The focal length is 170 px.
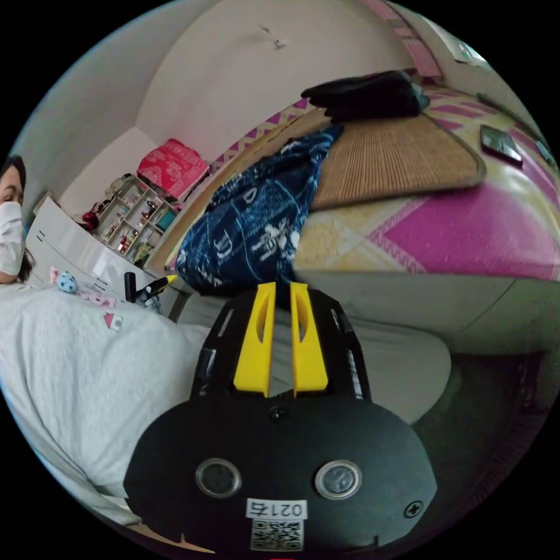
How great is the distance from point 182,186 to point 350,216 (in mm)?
3294

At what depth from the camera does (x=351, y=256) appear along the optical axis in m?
0.20

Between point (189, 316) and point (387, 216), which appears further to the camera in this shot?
point (189, 316)

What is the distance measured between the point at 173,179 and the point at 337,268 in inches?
134.24

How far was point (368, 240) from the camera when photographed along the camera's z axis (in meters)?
0.19

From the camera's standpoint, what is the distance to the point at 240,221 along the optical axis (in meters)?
0.41

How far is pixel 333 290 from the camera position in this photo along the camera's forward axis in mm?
240

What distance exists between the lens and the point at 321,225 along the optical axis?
0.825 feet

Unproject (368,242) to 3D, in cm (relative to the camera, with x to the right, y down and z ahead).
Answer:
(10.9, -4.7, 18.9)

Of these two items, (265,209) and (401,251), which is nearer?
(401,251)

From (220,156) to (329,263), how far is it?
130.91 inches

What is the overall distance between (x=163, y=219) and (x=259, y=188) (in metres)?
3.21

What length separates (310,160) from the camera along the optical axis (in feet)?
1.13

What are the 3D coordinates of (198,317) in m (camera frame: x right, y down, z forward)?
(-0.346, 0.157, 0.663)

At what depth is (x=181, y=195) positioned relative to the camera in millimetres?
2491

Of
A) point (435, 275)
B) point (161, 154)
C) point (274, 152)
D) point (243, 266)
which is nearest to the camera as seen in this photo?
point (435, 275)

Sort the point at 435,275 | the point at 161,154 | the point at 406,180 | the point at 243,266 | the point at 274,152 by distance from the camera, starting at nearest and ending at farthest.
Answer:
the point at 435,275, the point at 406,180, the point at 243,266, the point at 274,152, the point at 161,154

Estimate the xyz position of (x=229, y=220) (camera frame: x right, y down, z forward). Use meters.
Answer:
(-0.152, -0.181, 0.485)

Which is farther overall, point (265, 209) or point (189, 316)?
point (189, 316)

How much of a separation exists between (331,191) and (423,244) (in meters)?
0.19

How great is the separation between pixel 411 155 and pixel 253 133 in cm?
267.5

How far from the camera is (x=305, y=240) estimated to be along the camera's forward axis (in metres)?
0.26

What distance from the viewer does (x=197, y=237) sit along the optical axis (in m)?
0.63
